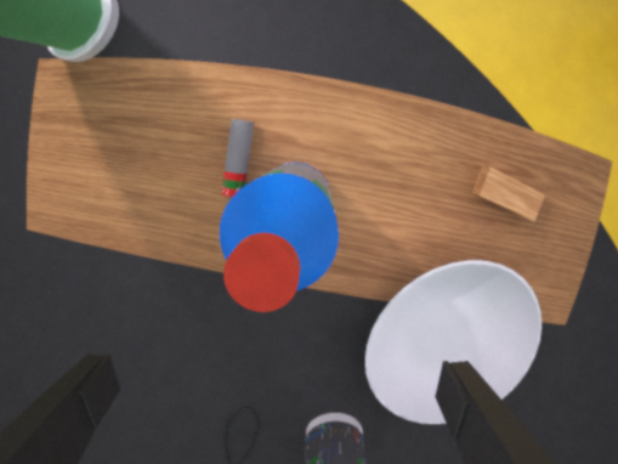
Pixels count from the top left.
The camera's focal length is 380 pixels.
**Quick one: the bottle at (268, 255) or the bowl at (452, 329), which is farther out from the camera?**
bowl

**What's the range from the camera to the block at (508, 192) (cm)? Leave out the unit.**
32.9

**Camera-to-spot at pixel (599, 176) range (cm)? Leave out the unit.**
33.9

**If I'm looking through this camera, how far away is the spot at pixel (523, 272) (cm)? Leave out the unit.**
36.8

**In this picture, how far from the camera is the battery at (237, 157) (cm)? Leave out the unit.**
32.8

**Distance of the battery at (237, 157) relative to the bottle at (268, 255) (cm)? Leave out the unit.**
20.4

**Okay, how far behind the spot at pixel (420, 44) does the spot at pixel (562, 352) sit (cm)? Leave out the unit.**
7.3

**i need the depth for the spot at pixel (614, 17)
Give it in cm. Leave out the unit.**
93.7

